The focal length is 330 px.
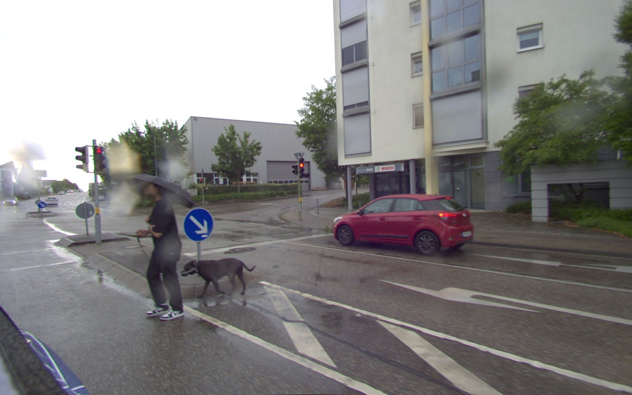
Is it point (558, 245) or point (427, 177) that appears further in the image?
point (427, 177)

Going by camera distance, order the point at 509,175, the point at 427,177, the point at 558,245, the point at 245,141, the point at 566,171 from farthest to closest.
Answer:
the point at 245,141
the point at 427,177
the point at 509,175
the point at 566,171
the point at 558,245

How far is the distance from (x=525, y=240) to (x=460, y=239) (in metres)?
2.95

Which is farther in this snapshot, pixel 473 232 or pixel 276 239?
pixel 276 239

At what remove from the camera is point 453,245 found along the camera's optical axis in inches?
298

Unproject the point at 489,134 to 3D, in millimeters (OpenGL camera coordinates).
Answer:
(8799, 2938, -16154)

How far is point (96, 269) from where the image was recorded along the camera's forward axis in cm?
1066

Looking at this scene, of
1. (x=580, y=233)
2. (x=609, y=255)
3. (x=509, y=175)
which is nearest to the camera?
(x=609, y=255)

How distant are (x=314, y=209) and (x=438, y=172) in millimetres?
10432

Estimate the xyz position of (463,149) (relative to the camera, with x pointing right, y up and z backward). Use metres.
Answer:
(7.69, 2.29, -16.51)

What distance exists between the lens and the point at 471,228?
25.7 feet

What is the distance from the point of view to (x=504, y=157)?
13264 millimetres

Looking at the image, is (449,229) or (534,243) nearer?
(449,229)

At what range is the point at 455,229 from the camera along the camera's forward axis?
7.59 m

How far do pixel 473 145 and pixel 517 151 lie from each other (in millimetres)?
3467

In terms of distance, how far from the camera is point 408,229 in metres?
8.15

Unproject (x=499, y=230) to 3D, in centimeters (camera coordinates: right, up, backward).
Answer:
(632, -113, -1101)

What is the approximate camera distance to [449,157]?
18.5m

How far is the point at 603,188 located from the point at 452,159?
257 inches

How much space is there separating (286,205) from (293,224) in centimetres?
1411

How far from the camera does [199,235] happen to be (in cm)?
1353

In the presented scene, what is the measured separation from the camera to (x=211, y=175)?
48.5 m

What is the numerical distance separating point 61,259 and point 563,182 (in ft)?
53.1
